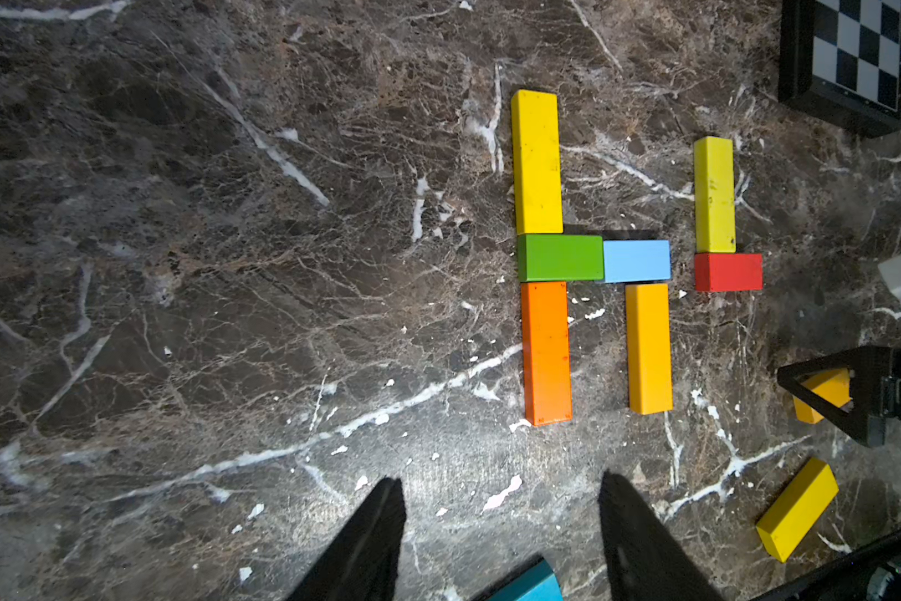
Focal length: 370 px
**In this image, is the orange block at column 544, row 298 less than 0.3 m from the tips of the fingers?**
Yes

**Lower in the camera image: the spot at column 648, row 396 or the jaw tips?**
The jaw tips are lower in the camera image.

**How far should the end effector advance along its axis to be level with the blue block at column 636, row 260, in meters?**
0.191 m.

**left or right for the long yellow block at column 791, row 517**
My answer: right.

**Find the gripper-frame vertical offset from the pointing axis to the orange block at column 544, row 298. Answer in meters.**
The gripper should go 0.035 m down.

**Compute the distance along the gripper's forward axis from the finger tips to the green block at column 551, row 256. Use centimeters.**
Roughly 17.0 cm.

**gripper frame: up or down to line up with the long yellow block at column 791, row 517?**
Shift down.

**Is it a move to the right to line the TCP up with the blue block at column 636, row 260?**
Yes

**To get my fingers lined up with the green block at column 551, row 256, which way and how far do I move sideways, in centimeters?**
About 3.7 cm to the right.

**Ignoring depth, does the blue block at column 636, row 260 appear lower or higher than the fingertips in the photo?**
The blue block at column 636, row 260 is higher in the photo.

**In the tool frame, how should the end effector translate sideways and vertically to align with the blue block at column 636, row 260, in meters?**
Move 0.104 m to the right and 0.025 m down.

